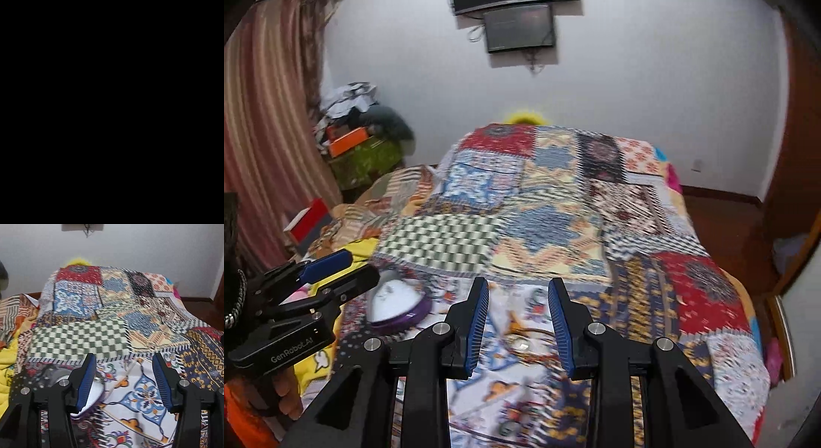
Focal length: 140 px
the point at <168, 314> compared to the point at <144, 413>, nearer: The point at <144, 413>.
camera depth of the point at <219, 242>: 119.2 cm.
estimated depth of the point at <98, 396>: 21.3 cm.
the point at <124, 340>/the point at <148, 314> farther from lens: The point at <148, 314>.
sensor-to-point at <127, 422> distance: 20.3 cm.
the point at <124, 340>–the point at <98, 396> distance: 14.6 cm.
Distance (the point at <127, 422>, the point at <144, 413>): 3.5 cm.
